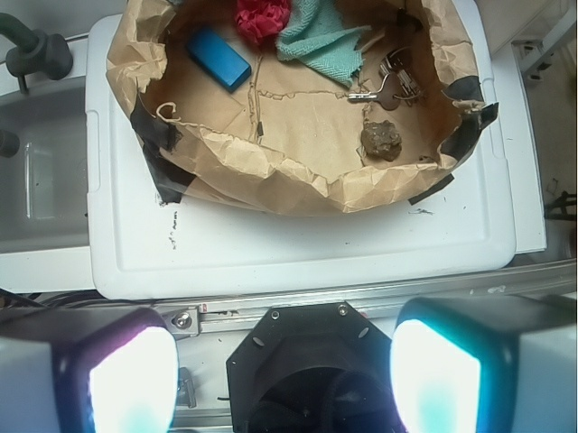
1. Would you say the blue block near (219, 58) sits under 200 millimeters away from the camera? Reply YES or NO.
NO
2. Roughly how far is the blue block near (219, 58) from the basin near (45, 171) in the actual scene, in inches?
approximately 8.7 inches
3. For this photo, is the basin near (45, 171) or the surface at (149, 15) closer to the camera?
the surface at (149, 15)
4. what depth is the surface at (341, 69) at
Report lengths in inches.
approximately 11.1 inches
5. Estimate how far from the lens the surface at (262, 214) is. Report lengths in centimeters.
approximately 28.9 centimeters
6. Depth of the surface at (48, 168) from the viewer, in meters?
approximately 0.305 meters
